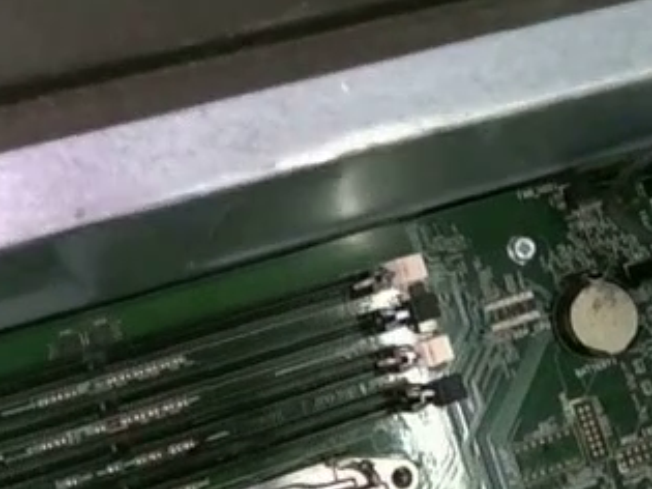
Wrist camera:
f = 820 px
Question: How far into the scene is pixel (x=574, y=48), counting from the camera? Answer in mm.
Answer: 69 millimetres.

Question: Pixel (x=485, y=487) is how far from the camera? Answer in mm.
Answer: 219 millimetres.

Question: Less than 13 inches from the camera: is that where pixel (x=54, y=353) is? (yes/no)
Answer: Yes.

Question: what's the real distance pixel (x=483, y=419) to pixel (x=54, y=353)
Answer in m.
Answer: 0.113 metres.

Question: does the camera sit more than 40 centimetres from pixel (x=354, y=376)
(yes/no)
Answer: No.

